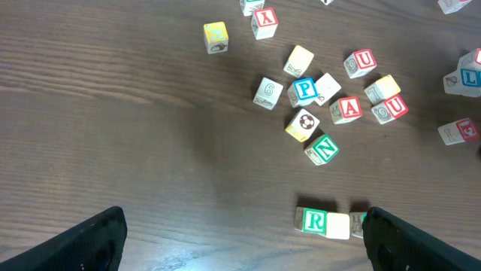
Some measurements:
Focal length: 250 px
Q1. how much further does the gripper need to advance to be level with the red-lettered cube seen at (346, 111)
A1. Something like 24.8 centimetres.

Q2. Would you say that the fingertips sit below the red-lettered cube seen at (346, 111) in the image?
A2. Yes.

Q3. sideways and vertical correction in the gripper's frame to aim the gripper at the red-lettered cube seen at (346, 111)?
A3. Move the gripper 14.5 centimetres to the right and 4.7 centimetres down.

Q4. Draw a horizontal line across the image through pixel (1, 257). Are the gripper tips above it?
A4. Yes.

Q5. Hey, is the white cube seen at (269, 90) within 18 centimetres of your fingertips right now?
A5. no

